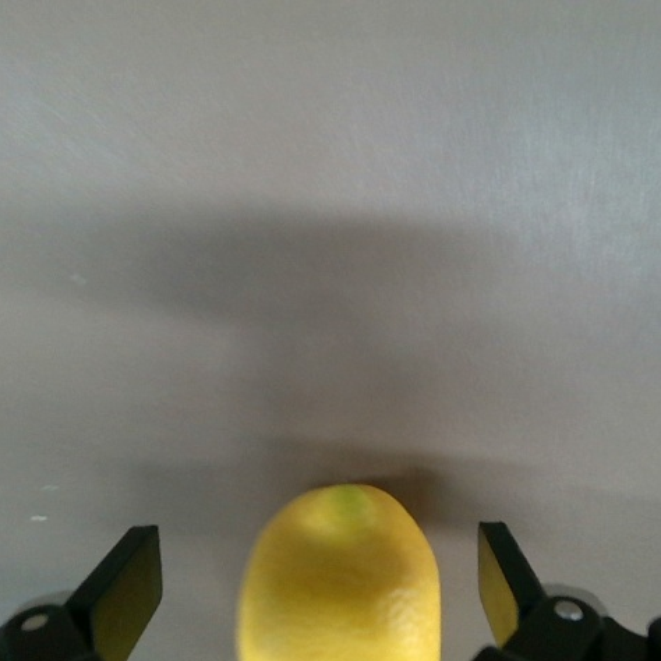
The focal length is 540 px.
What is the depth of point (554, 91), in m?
0.154
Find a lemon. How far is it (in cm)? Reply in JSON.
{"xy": [340, 584], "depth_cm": 14.1}
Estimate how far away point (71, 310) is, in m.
0.190
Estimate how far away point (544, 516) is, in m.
0.182
